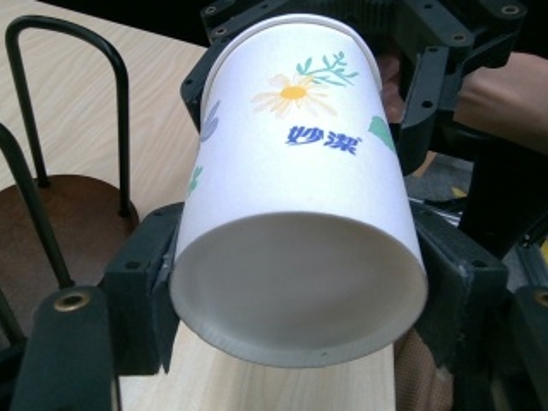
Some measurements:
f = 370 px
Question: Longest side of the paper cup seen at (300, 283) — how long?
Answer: I make the paper cup seen at (300, 283) about 9.0 cm.

